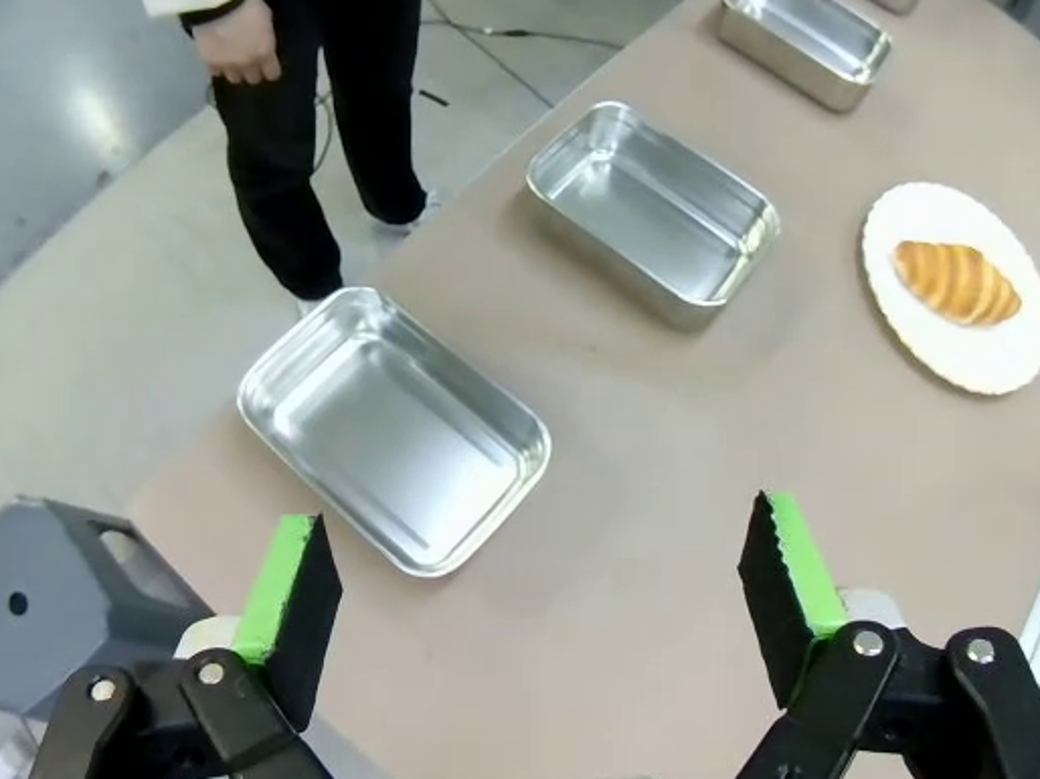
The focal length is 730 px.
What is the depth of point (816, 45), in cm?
72.4
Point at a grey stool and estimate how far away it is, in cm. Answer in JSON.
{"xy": [41, 603], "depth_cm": 82.8}
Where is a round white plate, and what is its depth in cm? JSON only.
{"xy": [998, 359], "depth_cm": 54.3}
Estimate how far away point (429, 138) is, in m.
1.795
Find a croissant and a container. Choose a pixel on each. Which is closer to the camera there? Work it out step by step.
Croissant: at (962, 288), depth: about 54.5 cm
Container: at (656, 213), depth: about 60.1 cm
Comparison: 54.5 < 60.1
Closer to the camera: croissant
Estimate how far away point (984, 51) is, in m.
0.767
